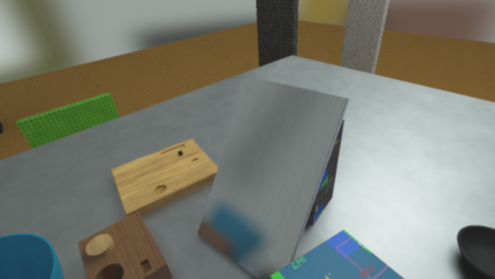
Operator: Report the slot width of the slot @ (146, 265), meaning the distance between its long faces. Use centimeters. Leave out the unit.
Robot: 0.9
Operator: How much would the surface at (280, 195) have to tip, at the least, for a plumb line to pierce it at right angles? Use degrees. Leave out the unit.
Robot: 54
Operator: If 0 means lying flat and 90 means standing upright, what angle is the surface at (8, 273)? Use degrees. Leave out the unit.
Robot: 76
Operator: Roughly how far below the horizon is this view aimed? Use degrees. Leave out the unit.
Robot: 34
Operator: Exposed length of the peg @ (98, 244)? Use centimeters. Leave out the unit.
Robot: 0.9
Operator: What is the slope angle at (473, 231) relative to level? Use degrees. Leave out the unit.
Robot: 59
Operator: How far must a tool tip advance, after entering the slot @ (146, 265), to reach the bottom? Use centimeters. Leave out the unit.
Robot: 0.6
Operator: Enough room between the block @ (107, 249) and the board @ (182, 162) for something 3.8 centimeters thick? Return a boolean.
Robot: false
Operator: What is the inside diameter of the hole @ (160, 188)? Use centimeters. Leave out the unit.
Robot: 2.1
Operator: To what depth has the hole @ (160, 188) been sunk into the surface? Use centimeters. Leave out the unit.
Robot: 0.7
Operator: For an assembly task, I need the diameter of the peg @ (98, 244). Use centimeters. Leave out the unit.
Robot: 3.1
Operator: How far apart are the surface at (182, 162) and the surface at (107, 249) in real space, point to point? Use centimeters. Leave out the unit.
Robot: 20.6
